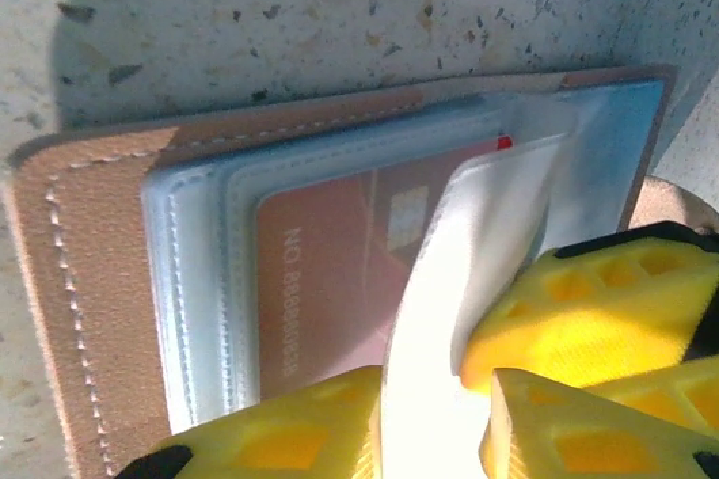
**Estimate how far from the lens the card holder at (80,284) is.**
0.066 metres

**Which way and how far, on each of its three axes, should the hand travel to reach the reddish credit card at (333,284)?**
left: 0.020 metres, up: 0.017 metres and forward: 0.010 metres

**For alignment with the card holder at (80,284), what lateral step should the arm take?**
left: 0.046 metres

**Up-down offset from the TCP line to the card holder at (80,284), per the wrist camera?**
up: 0.033 metres

